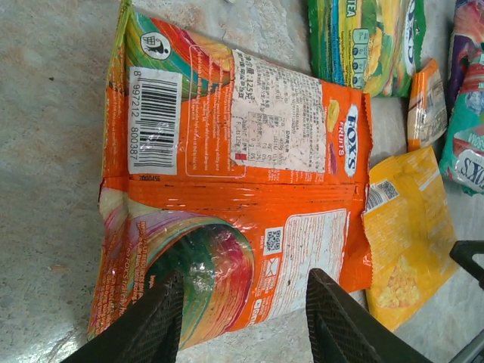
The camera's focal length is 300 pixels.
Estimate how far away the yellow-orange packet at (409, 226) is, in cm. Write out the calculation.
Physical size ≈ 13.2 cm
Opposite edges: (406, 154), (413, 313)
Size in the image = √((413 − 406)² + (313 − 154)²) = 159 px
Depth = focal length × physical size ÷ size in the image = 300 × 13.2 ÷ 159 = 24.9 cm
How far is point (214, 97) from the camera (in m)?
0.114
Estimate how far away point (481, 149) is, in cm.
32.3
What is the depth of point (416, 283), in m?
0.239
